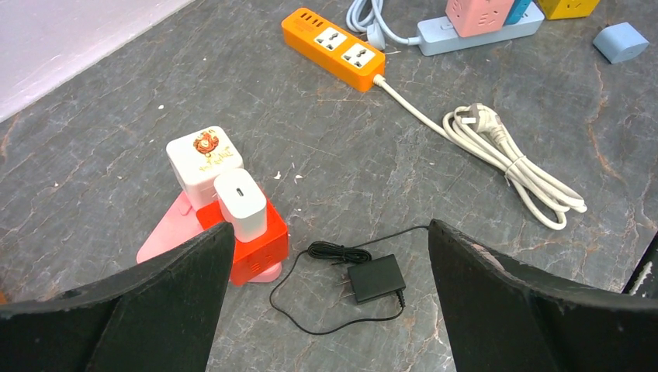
> Looking from the camera, on which side of the black adapter plug would you fail to find the red socket cube near 260,246, right or left?
Right.
> Is it wrong to say the black adapter plug isn't to the left of the white charger?
No.
> With x increasing rightward, is the step dx from the white cube near 203,156 to the image centre positive?
Yes.
